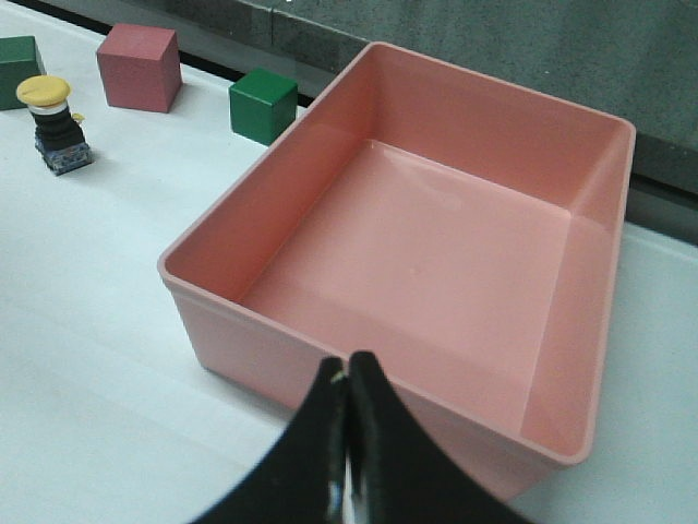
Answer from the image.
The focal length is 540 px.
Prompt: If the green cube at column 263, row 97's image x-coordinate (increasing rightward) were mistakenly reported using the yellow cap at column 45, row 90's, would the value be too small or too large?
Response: too small

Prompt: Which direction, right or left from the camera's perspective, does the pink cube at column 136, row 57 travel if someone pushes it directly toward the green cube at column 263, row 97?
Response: right

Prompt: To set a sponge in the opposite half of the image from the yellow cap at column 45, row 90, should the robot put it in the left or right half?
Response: right

